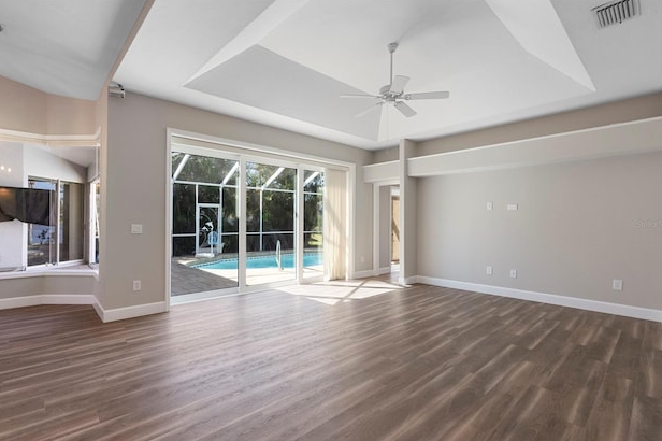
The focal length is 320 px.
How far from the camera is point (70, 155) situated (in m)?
5.27

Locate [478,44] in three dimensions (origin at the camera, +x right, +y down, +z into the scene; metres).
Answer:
(1.74, -2.07, 3.81)

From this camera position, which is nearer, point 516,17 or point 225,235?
point 516,17

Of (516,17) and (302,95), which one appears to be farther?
(302,95)

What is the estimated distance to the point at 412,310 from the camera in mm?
4568

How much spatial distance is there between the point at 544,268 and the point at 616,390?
293 cm

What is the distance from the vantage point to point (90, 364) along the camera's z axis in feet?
9.27

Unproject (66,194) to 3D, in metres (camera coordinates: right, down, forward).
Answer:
(-4.54, -0.45, 5.51)

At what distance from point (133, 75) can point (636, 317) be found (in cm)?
695

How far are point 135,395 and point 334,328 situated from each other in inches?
80.9

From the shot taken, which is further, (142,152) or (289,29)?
(142,152)

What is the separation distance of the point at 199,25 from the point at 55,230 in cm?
471

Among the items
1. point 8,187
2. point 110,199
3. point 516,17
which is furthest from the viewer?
point 8,187

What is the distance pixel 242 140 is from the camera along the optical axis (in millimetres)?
5253

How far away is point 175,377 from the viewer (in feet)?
8.53

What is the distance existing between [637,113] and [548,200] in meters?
1.48

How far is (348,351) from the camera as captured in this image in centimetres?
313

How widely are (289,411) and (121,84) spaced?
415 centimetres

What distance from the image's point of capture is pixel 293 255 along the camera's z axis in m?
6.30

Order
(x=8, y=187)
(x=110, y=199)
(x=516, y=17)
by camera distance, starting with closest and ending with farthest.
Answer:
1. (x=516, y=17)
2. (x=110, y=199)
3. (x=8, y=187)

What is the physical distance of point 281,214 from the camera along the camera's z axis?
239 inches

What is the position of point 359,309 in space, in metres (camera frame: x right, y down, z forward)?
(0.41, 1.28, 4.62)

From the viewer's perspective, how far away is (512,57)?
3.98 metres
